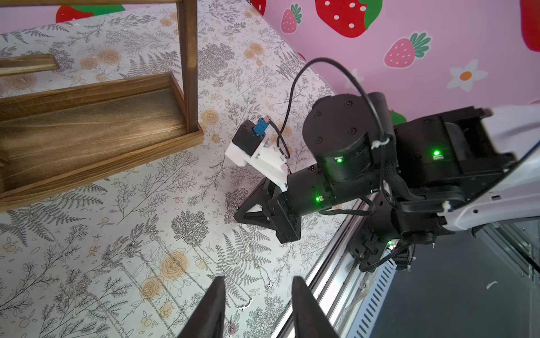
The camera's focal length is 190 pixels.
[request] I'm trying to figure out if the spot at pixel (370, 63) or the spot at pixel (206, 99) is closer to the camera. Which?
[reply] Going with the spot at pixel (206, 99).
[request] Does the gap between the lens and the spot at pixel (247, 307) exceed 200mm? Yes or no?
[reply] yes
[request] So how far away from us is the spot at pixel (148, 327) in this picture? Report lengths in millimetres.
[reply] The spot at pixel (148, 327) sits about 273mm away.
[request] If I drew a straight line from the spot at pixel (325, 89) to the spot at pixel (161, 232), how long would it be? Report lengths in millimetres.
[reply] Roughly 558mm in a straight line.
[request] Tell me the distance between the camera and the spot at pixel (161, 232). Report lengths in millimetres.
[reply] Depth: 318mm.
[request] Farther one, the spot at pixel (121, 159) or the spot at pixel (325, 89)?
[reply] The spot at pixel (325, 89) sits farther back.
[request] Estimate the distance that separates the spot at pixel (121, 159) and the spot at pixel (370, 63). Report lengths in millimetres.
[reply] I'd say 649mm.
[request] Give the 3D distance separating the spot at pixel (247, 307) and the spot at pixel (148, 327). Report lengths in millimetres.
[reply] Roughly 147mm in a straight line.
